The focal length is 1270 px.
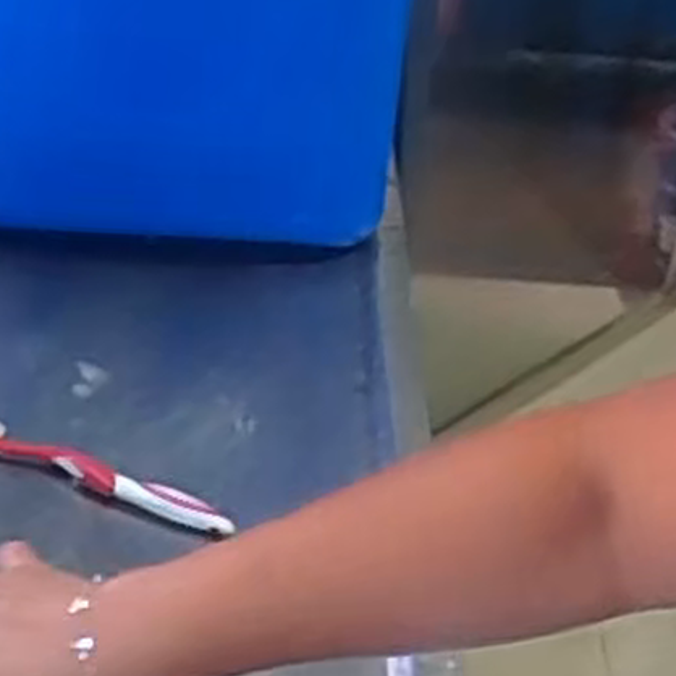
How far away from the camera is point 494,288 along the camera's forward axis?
2.58 meters

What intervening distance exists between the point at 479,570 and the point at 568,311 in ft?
6.86

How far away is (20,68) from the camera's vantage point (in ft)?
2.84

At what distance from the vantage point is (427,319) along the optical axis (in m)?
2.46

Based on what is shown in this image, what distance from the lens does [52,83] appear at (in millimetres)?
876

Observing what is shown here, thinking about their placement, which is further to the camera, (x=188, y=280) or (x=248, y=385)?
(x=188, y=280)

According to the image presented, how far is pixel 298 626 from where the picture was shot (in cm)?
50.3

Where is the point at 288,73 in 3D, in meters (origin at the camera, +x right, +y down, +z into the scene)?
(-0.036, -0.190, 0.904)

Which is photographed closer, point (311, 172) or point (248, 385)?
point (248, 385)

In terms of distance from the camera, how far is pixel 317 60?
35.47 inches

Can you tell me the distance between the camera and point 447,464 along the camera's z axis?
49.5cm

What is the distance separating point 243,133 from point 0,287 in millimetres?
203

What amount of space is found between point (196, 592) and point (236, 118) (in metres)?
0.48

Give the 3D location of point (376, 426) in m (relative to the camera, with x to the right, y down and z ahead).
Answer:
(0.025, 0.057, 0.832)

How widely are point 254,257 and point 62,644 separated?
0.49 meters

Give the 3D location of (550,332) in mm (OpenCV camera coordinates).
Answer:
(417, -12, 2477)

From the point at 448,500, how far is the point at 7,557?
8.96 inches

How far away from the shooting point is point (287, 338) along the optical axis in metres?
0.89

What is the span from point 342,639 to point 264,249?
0.50 meters

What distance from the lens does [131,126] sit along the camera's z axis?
903 millimetres
